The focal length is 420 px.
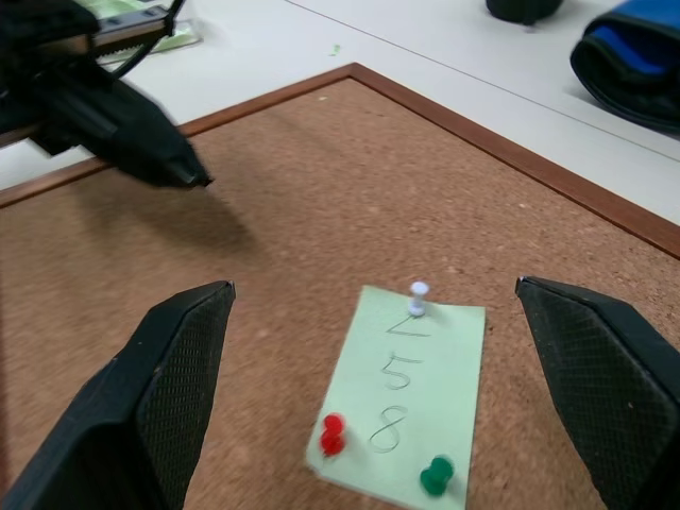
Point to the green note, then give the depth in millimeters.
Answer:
(409,390), 146 millimeters

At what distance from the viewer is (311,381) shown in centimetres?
15.2

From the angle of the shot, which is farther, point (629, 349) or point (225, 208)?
point (225, 208)

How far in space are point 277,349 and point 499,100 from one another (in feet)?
0.826

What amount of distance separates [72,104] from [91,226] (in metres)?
0.083

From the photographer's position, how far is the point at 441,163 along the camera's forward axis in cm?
23.8

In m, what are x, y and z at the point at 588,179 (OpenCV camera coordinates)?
(0.144, -0.042, 0.233)

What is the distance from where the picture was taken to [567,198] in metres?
0.208

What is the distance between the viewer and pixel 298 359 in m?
0.159

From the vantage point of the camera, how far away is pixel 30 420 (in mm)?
152

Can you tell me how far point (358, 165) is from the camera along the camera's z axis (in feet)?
0.801

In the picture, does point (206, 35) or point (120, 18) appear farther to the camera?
point (206, 35)

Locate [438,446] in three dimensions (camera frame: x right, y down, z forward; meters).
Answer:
(0.033, 0.061, 0.132)

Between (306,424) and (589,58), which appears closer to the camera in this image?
(306,424)

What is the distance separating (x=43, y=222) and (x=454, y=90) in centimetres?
29.3

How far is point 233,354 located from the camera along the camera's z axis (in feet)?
0.536

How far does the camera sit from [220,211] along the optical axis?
0.740ft

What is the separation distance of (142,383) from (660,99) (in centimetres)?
33.3
